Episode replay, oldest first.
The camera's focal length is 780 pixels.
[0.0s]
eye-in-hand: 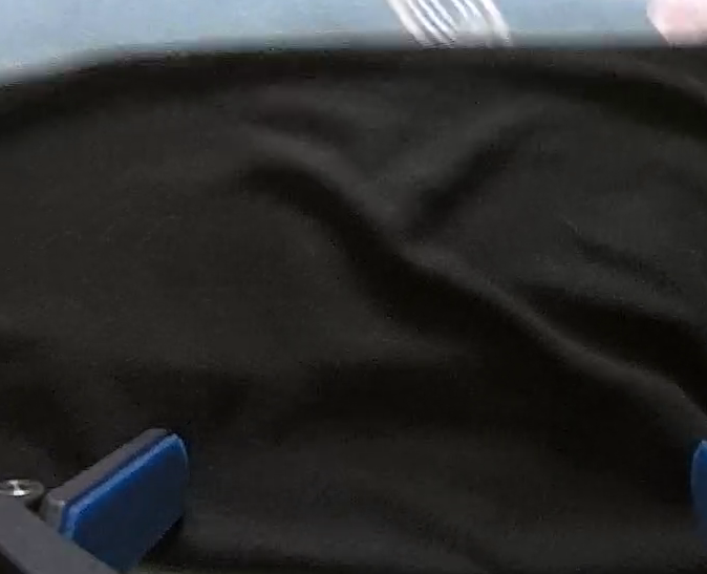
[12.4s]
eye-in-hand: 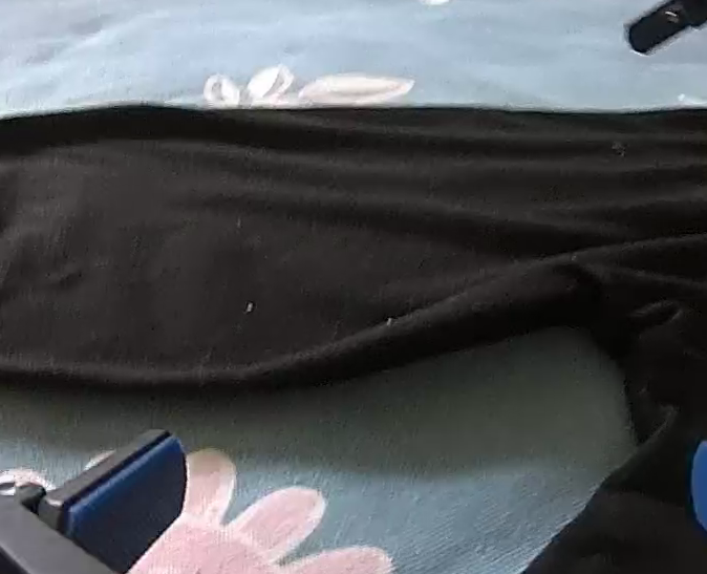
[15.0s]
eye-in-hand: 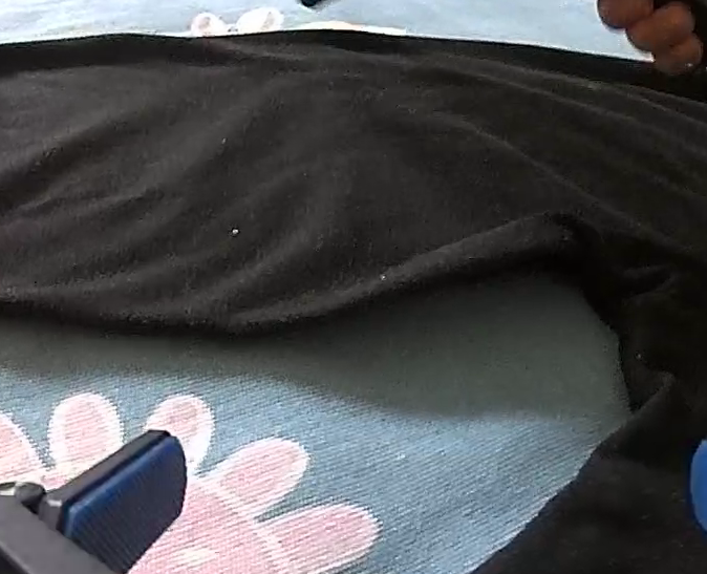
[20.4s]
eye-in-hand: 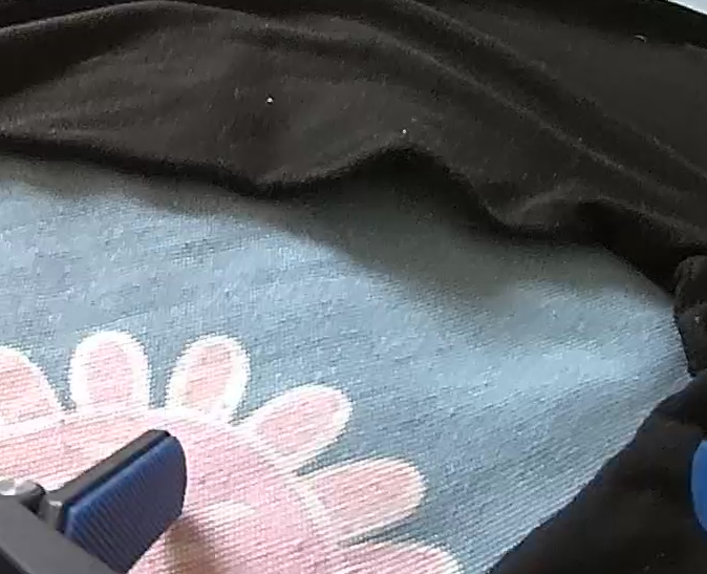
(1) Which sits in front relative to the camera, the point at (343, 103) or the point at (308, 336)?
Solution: point at (308, 336)
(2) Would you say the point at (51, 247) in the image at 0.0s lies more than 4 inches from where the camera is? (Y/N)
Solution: Y
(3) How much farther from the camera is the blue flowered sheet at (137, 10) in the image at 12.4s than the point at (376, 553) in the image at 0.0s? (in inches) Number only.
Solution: 13.9
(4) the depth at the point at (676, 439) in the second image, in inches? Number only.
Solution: 8.6
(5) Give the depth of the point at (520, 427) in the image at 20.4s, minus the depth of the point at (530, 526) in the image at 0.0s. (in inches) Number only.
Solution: 1.3
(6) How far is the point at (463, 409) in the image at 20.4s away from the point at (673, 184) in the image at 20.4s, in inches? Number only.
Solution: 5.4
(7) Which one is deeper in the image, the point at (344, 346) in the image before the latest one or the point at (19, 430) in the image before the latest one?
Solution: point at (344, 346) in the image before the latest one
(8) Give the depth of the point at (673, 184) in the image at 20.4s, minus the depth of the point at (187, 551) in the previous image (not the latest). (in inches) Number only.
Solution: 3.8
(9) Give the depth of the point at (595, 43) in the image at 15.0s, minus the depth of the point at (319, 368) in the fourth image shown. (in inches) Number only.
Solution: 10.9
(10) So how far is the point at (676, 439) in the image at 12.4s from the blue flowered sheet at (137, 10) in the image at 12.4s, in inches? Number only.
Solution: 17.5
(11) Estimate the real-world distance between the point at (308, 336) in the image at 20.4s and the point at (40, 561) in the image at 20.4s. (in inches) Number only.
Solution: 4.8
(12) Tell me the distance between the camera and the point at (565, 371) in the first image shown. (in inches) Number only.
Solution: 6.7
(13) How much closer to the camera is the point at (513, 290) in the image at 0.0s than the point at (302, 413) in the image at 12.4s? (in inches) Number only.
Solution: 1.9
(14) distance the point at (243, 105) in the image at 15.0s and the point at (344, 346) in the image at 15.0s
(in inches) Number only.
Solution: 5.4
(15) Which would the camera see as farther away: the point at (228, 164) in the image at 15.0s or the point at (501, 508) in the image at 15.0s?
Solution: point at (228, 164) in the image at 15.0s
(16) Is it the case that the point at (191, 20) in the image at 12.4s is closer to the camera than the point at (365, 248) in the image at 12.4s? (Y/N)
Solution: N
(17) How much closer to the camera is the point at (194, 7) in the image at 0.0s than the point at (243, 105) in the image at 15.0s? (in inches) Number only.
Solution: 3.3
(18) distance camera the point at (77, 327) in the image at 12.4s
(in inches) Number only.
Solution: 9.7
